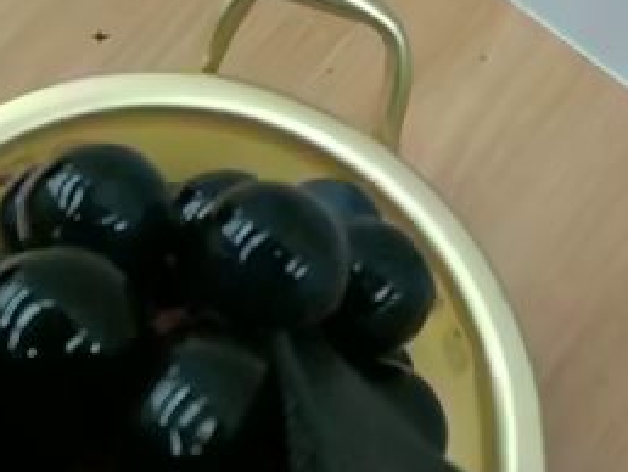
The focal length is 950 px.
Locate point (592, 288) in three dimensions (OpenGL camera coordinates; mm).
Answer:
(87, -15, -312)

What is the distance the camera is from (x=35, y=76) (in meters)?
0.304

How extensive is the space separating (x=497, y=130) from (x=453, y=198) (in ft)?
0.103

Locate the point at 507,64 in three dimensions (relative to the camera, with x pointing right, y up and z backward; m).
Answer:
(0.068, 0.061, -0.336)

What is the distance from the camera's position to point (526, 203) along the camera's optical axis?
0.318m

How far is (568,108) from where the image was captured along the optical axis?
0.334 metres

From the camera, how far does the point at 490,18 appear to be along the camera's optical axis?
34.2cm

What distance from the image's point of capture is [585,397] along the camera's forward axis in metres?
0.299

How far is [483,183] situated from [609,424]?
0.082 metres

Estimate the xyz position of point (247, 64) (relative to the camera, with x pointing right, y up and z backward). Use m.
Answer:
(-0.023, 0.059, -0.319)

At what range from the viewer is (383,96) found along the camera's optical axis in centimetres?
32.3

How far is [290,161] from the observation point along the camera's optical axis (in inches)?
9.14

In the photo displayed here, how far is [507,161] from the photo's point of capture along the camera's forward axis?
1.059ft

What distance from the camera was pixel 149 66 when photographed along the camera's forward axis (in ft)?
1.024
